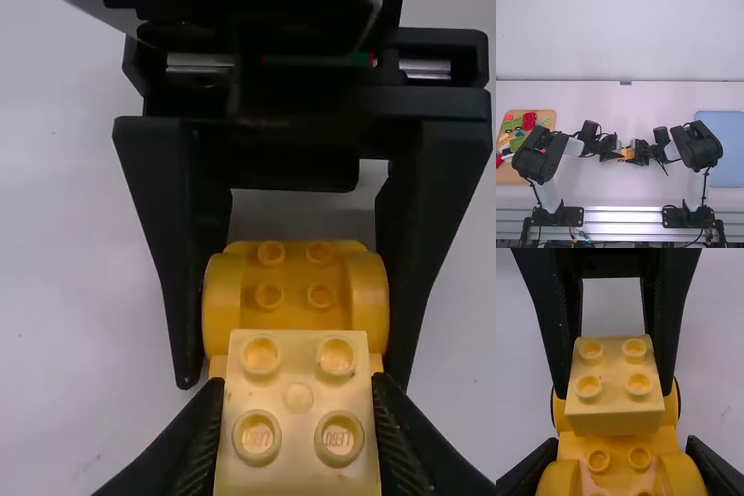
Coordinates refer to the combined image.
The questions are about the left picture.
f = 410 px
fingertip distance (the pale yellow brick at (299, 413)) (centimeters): 0.7
